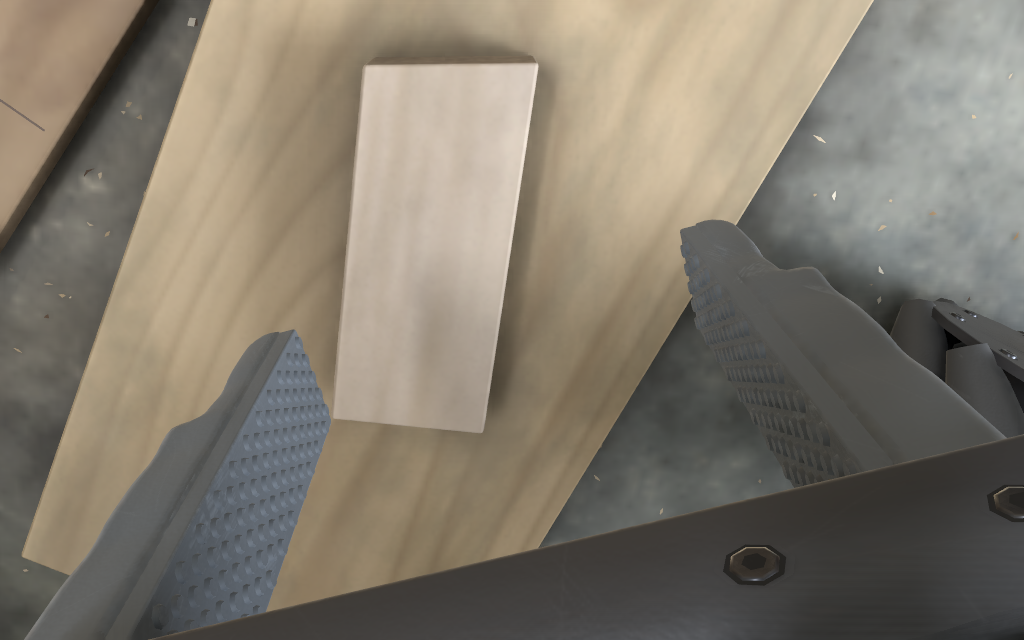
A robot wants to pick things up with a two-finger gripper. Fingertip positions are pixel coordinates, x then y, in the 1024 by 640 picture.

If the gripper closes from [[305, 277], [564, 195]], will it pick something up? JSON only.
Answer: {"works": true}

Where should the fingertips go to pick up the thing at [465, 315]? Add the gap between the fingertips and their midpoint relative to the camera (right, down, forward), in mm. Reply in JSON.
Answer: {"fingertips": [[317, 223], [542, 253]], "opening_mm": 72, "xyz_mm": [-26, -26, 270]}

